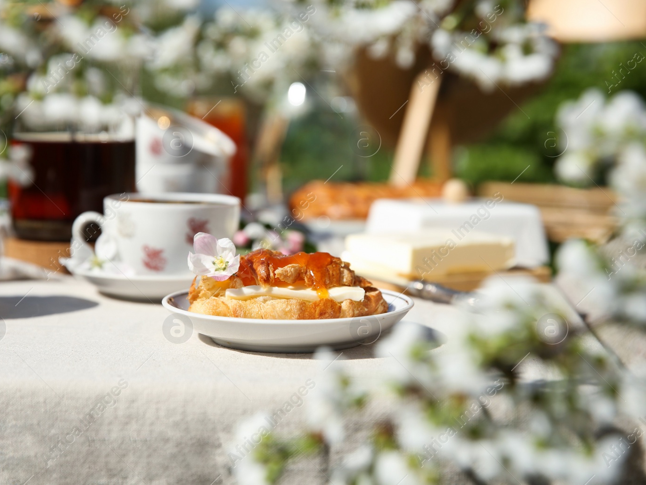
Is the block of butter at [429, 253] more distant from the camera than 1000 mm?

no

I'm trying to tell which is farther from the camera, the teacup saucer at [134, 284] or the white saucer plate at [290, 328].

the teacup saucer

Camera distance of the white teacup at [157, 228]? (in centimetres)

about 70.1 cm

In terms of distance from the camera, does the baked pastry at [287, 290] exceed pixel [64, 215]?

no

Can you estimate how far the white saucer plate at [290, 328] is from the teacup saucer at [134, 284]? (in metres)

about 0.174 m

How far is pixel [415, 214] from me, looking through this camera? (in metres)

about 0.978 m

